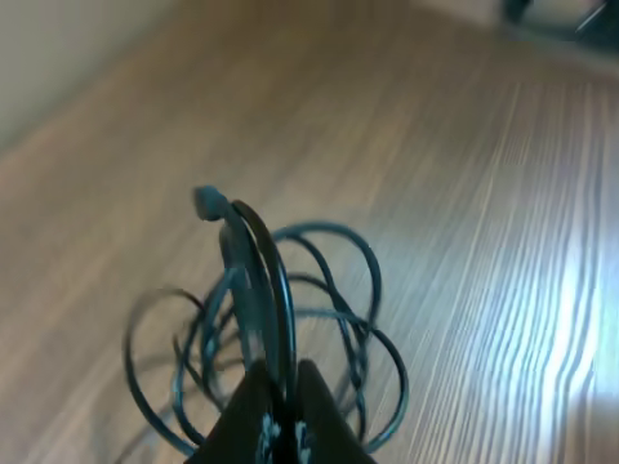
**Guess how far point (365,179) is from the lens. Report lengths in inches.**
19.8

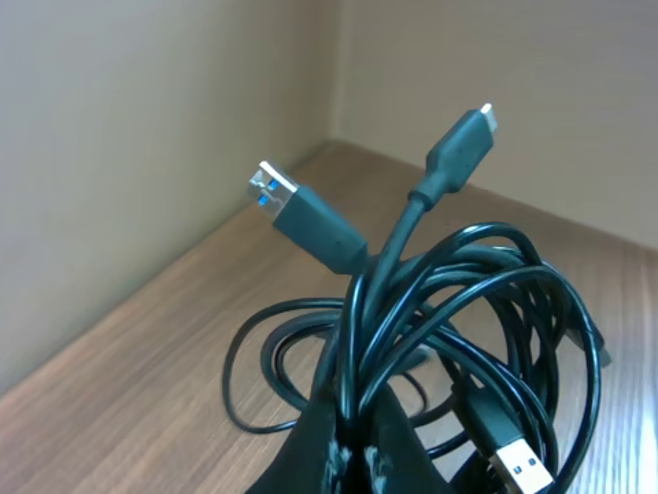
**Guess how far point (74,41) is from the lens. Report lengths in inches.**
16.5

